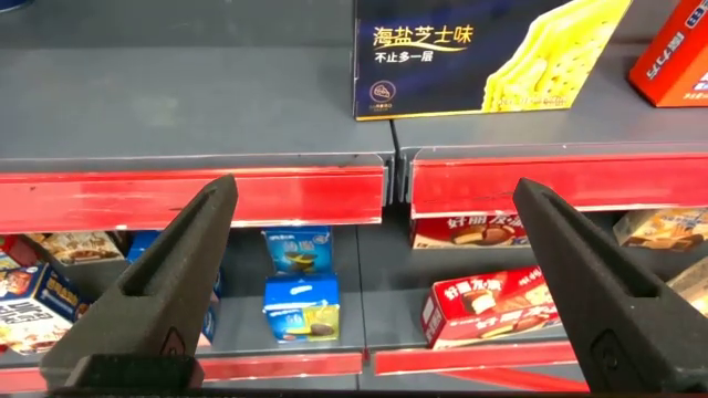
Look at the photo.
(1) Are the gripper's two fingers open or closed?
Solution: The gripper's fingers are open, with a wide gap between them.
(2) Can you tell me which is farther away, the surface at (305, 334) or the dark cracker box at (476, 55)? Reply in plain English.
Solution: Probably the surface at (305, 334).
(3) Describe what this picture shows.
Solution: A robot gripper faces dark store shelves with red front edges, which hold boxes and packets of packaged snacks.
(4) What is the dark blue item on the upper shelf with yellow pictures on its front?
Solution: It is a box of crackers with Chinese writing on it.
